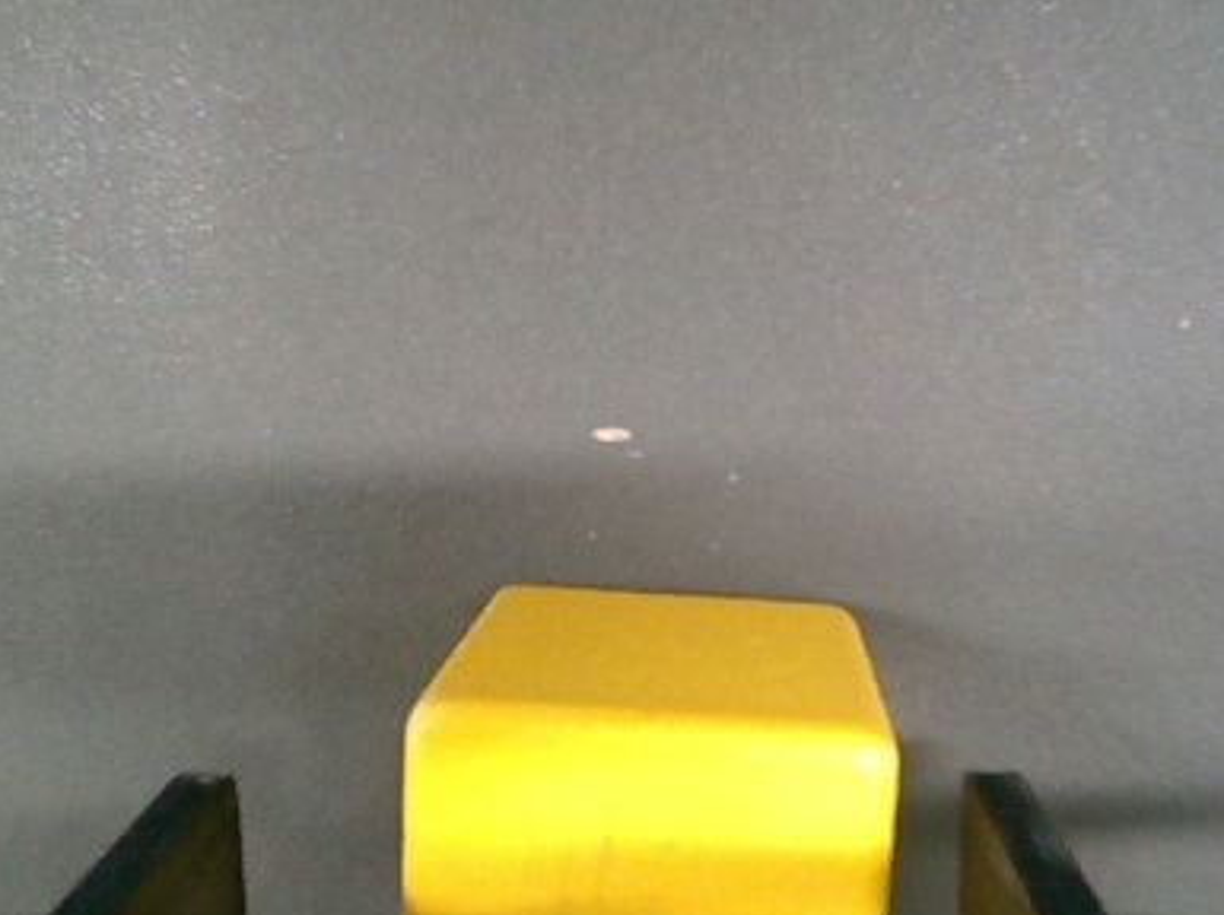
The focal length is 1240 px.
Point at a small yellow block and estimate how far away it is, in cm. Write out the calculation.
Pixel: (653, 776)
Opposite edges: (406, 862), (889, 872)
Size in pixels = √((889 - 406)² + (872 - 862)²) = 483 px
Actual size ≈ 4.6 cm
Depth = focal length × actual size / size in pixels = 1240 × 4.6 / 483 = 11.8 cm
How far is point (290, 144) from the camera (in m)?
0.168
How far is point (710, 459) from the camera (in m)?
0.169
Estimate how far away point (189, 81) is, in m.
0.168
